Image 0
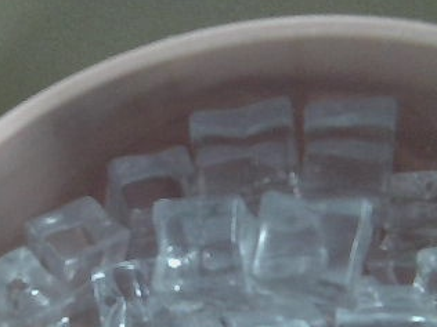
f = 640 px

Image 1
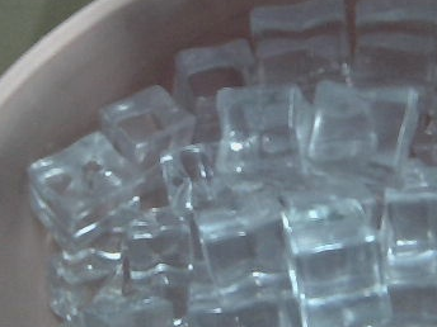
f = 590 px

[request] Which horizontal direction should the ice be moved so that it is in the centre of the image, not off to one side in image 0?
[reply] right
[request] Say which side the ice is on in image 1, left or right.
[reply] left
